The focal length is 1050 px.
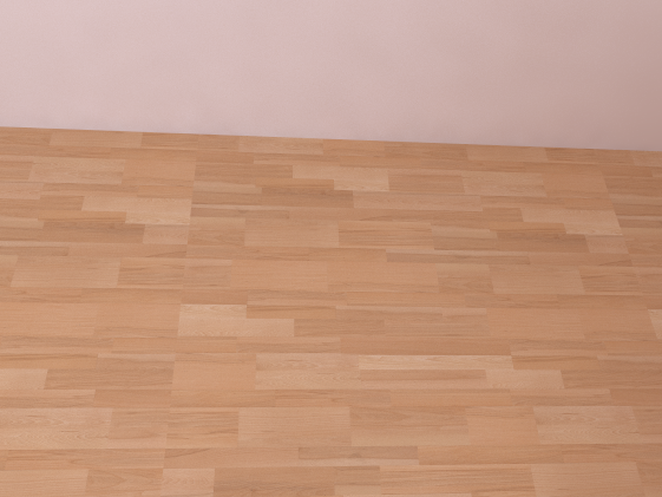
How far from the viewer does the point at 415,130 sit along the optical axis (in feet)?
6.92

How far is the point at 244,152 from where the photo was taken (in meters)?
2.07

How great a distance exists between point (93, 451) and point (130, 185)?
0.58 m

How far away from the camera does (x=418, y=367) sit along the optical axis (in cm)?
171

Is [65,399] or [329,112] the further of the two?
[329,112]

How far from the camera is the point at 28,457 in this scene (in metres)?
1.56

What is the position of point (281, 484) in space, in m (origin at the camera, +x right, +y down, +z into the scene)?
(-0.07, 0.34, 1.54)

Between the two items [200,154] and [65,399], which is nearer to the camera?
[65,399]

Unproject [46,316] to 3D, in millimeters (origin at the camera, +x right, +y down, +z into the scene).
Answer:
(-454, 108, 1745)

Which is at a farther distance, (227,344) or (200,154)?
(200,154)

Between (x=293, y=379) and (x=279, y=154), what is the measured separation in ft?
1.83

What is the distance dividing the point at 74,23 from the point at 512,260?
0.90 metres

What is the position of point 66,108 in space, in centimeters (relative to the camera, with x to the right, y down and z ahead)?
(-50, -27, 205)

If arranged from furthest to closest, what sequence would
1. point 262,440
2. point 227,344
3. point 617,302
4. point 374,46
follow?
point 374,46 > point 617,302 > point 227,344 > point 262,440

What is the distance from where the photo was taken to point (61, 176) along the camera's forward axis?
1988mm

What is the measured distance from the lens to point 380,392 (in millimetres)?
1670

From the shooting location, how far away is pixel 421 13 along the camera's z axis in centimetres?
191

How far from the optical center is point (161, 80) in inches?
79.2

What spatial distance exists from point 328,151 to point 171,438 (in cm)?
72

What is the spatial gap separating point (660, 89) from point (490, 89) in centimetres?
35

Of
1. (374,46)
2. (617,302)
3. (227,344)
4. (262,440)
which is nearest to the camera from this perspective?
(262,440)

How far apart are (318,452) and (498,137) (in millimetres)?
841

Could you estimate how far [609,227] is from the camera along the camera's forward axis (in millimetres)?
1981
